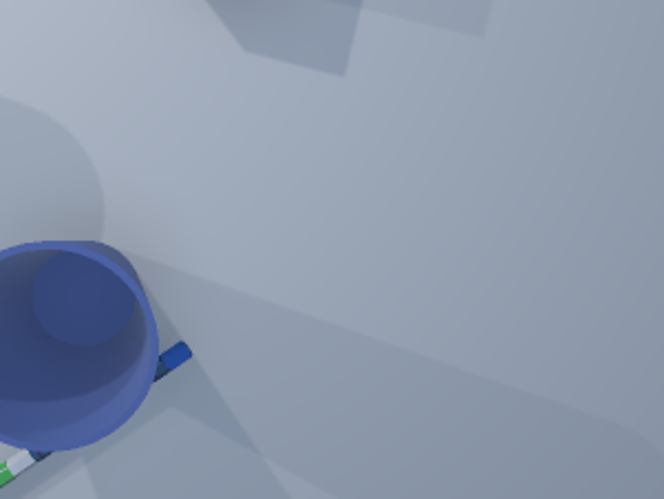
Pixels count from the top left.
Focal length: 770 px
Operator: Farther one, the point at (488, 475) or the pencil at (29, 460)? Return JSON.
Robot: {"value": "point at (488, 475)"}
Operator: If you stretched a string from the cup at (49, 345) straight to the pencil at (29, 460), how long would it be? In cm, please. A rough figure will do. Return JSON.
Robot: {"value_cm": 6}
Operator: At what distance from the camera does the point at (373, 85) appear? In cm, please. A rough figure will do. Return JSON.
Robot: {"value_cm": 41}
Operator: Work out how far the cup at (49, 345) is from the camera's viewpoint. In cm, please. A rough figure will do. Return JSON.
Robot: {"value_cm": 38}
Operator: what's the real distance the point at (488, 475) to the point at (195, 195)
In cm, please. A rough figure will do. Return JSON.
Robot: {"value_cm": 23}
Operator: Range to the point at (54, 129)? In cm, please. A rough figure will do. Return JSON.
Robot: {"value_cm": 38}
Operator: What's the range from the camera to the point at (354, 250)? In cm, please. A rough figure will do. Return JSON.
Robot: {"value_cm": 42}
Operator: distance camera the point at (557, 91)
In cm, please. A rough figure will do. Return JSON.
Robot: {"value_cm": 43}
